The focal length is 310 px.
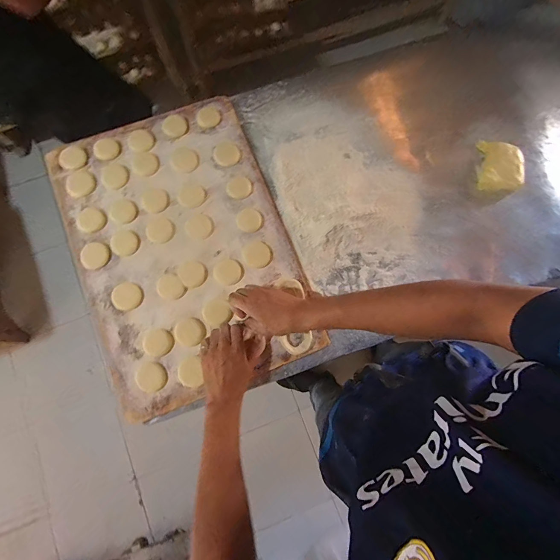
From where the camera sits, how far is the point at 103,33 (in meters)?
1.218

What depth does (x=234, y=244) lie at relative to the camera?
0.649m

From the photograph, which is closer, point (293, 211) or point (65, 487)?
point (293, 211)

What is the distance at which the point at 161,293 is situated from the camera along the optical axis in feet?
2.065

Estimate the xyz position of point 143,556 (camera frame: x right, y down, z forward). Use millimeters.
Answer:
(-567, 1147, 1283)

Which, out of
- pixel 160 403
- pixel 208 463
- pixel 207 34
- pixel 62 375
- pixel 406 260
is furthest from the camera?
pixel 62 375

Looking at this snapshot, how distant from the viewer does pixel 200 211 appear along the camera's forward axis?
0.659 metres

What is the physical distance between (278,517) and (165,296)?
130.2 centimetres

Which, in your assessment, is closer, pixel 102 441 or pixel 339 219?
pixel 339 219

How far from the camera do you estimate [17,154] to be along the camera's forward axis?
1.603 m

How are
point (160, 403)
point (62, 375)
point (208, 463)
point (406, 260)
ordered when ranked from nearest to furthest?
1. point (208, 463)
2. point (160, 403)
3. point (406, 260)
4. point (62, 375)

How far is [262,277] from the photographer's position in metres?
0.639

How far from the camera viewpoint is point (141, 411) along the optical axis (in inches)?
23.46

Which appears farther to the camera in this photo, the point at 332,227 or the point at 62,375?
the point at 62,375

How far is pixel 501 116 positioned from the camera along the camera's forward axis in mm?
718

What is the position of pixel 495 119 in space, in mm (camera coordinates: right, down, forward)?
(510, -380, 733)

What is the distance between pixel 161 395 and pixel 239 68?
1.630m

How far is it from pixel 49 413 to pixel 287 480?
45.17 inches

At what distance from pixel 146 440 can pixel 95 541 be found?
16.91 inches

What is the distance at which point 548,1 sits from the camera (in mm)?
708

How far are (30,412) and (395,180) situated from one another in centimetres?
183.7

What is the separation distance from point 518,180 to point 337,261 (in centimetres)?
42.5

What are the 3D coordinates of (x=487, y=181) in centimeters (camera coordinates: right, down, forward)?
(45.9, -21.8, 68.6)
